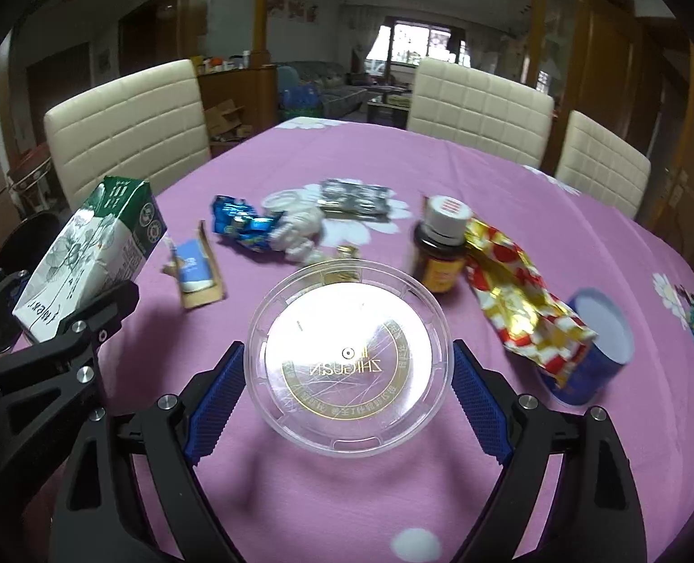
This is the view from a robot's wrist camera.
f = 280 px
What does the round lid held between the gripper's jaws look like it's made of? It looks like clear plastic.
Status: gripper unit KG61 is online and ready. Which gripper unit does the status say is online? Unit KG61
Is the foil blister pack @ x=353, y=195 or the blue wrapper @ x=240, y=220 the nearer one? The blue wrapper
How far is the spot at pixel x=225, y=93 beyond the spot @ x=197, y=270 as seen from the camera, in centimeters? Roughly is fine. Approximately 161 centimeters
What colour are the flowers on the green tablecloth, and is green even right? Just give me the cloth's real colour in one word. Purple
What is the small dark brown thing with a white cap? It's a small bottle with a label on it.
